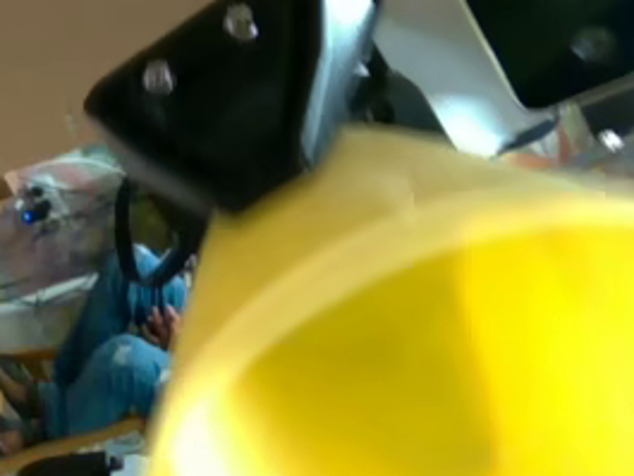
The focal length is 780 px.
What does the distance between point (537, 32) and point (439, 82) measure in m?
0.024

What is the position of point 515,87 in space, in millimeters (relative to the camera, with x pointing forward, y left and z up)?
(195, -46, 36)

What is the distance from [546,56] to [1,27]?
2.347ft

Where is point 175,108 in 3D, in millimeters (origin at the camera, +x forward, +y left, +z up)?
(155, 29, 26)

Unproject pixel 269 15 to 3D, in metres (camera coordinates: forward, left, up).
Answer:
(0.160, 0.010, 0.046)

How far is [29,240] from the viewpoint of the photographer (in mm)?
2347

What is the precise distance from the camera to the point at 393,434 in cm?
14.5

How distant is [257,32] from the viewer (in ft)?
0.524

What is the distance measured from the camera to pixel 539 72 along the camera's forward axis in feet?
0.631

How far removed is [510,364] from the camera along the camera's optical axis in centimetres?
14.0

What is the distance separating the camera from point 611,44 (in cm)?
18.7

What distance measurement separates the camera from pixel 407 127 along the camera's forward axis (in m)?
0.192

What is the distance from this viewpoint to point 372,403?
14.5 centimetres

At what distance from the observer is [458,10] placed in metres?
0.187
